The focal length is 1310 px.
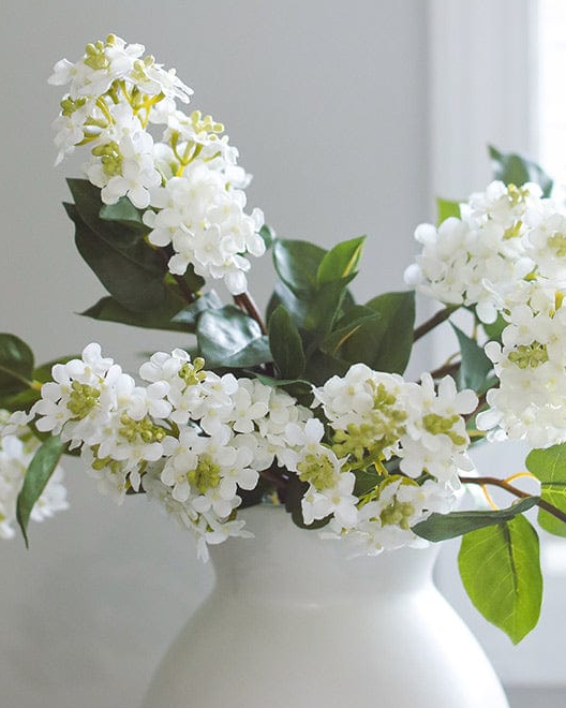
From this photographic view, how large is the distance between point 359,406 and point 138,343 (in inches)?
22.7

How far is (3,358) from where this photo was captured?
0.84 m

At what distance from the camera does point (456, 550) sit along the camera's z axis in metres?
1.19

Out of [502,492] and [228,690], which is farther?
[502,492]

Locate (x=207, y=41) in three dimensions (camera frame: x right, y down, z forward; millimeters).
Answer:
(-69, -286, 1215)

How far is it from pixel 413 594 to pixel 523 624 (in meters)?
0.10

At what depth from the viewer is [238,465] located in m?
0.70

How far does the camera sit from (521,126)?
1199 mm

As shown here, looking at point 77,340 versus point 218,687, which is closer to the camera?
point 218,687

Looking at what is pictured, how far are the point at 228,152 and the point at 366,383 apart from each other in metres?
0.16

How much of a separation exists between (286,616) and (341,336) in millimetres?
181

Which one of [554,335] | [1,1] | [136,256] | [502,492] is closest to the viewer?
[554,335]

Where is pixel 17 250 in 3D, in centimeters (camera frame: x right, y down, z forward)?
(-25, -10, 124)

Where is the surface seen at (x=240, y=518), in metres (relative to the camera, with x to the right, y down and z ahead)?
(-0.02, 0.10, 0.76)

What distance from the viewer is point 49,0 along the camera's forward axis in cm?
123

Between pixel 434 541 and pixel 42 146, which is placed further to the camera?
pixel 42 146

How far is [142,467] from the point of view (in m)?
0.72

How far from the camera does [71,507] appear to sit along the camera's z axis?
1.23 metres

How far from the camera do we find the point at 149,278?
79cm

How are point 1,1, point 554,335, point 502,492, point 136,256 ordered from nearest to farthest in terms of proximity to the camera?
point 554,335, point 136,256, point 502,492, point 1,1

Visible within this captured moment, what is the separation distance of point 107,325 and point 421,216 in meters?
0.30

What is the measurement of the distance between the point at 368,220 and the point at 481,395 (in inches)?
16.5

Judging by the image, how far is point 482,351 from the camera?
80 cm
